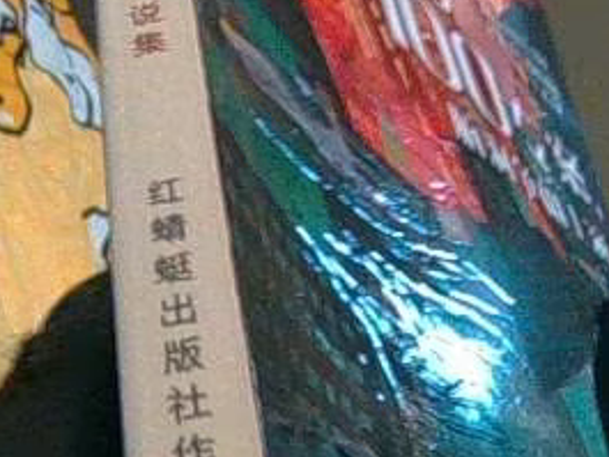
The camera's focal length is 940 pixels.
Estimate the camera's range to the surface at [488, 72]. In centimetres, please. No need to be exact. The camera is 19 centimetres from the surface at [488, 72].
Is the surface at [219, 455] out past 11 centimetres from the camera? No.
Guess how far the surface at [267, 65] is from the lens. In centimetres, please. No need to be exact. Looks like 10 centimetres.
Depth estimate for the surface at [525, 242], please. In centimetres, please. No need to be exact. Approximately 17 centimetres.
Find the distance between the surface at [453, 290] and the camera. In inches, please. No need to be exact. Roughly 5 inches from the viewpoint.
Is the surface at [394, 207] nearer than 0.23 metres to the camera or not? Yes.
